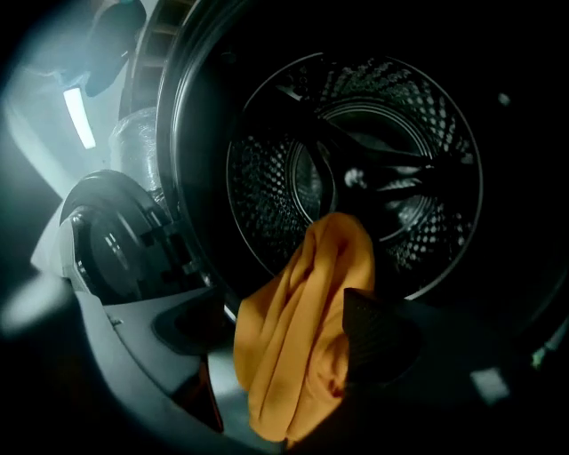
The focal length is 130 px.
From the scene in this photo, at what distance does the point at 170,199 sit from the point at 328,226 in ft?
0.890

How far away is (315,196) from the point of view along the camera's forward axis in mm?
516

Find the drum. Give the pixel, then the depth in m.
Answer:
(373,160), 0.345 m

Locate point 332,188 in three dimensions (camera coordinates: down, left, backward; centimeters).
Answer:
(-12.8, -16.7, -43.4)

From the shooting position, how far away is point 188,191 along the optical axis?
0.559 feet

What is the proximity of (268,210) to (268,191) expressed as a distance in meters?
0.067

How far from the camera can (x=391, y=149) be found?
0.998 feet

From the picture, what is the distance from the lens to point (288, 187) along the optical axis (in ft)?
1.756

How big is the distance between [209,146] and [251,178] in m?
0.229

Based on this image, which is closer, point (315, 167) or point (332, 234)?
point (332, 234)

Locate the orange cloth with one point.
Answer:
(302, 338)

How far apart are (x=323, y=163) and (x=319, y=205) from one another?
16.2 cm

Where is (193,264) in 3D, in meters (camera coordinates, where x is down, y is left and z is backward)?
(0.072, 0.170, -0.217)

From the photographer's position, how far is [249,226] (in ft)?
1.307

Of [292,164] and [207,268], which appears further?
[292,164]

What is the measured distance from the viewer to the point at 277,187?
0.500 metres

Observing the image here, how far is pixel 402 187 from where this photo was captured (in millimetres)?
328

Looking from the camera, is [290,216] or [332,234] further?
[290,216]

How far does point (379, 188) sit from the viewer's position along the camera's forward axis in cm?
38.1
